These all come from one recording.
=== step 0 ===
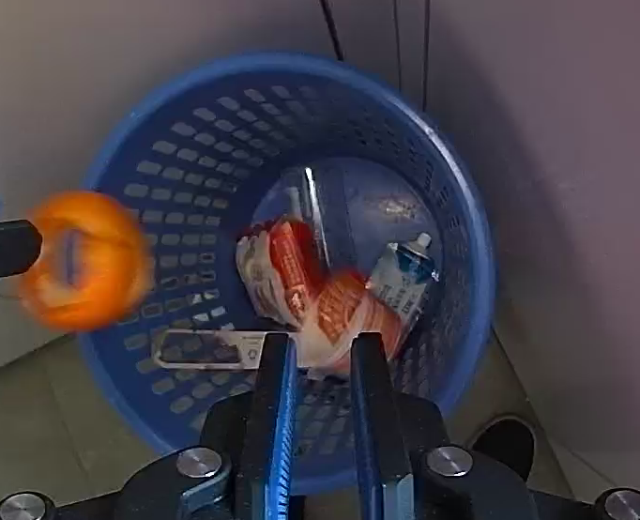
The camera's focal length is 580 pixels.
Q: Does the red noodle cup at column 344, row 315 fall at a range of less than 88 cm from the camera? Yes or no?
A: yes
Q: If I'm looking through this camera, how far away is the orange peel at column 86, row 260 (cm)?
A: 17.7 cm
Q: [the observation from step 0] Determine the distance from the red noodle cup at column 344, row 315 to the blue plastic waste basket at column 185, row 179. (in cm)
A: 16.6 cm
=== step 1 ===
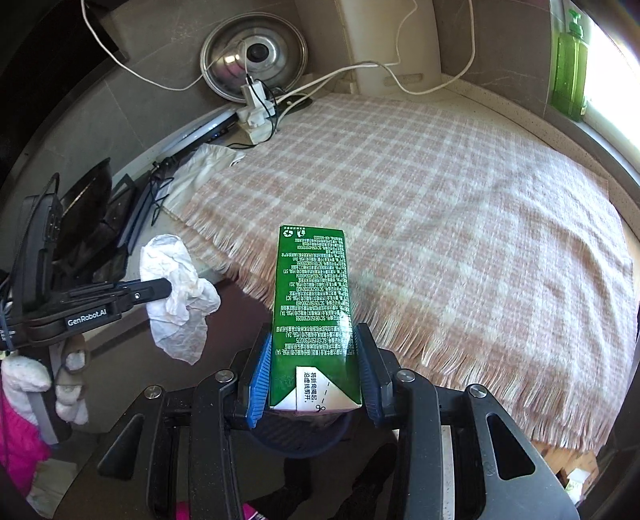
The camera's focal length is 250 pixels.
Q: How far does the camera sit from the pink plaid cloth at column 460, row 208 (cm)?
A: 23.3 cm
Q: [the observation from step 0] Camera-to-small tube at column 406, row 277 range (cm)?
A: 51.1 cm
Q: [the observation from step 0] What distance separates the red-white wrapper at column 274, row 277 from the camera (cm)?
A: 46.7 cm
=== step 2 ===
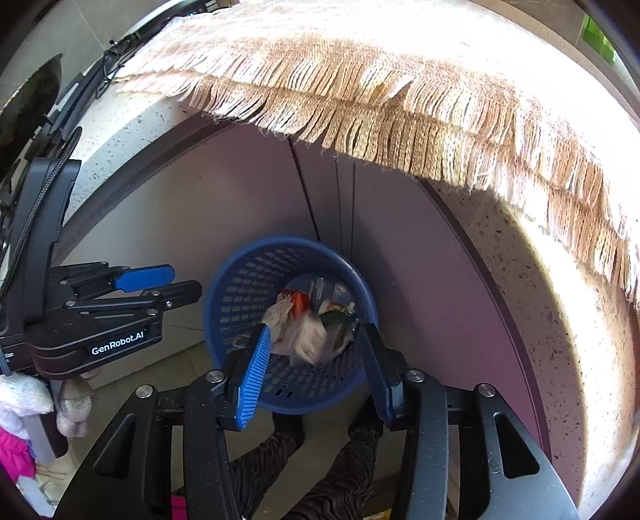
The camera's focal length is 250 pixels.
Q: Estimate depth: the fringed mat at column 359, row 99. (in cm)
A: 8.9 cm
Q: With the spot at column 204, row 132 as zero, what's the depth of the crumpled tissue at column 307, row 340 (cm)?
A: 26.3 cm
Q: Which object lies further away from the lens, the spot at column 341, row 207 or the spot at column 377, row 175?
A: the spot at column 341, row 207
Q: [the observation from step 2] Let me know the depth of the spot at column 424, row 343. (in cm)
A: 29.6 cm
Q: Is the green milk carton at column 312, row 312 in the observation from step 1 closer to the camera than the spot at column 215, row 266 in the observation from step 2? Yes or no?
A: yes
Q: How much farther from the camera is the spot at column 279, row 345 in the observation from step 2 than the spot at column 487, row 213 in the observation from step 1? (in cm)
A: 21.0 cm
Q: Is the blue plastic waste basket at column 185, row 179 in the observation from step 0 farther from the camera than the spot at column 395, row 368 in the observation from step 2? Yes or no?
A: yes
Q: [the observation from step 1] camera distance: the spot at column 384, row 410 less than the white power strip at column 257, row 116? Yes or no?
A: yes
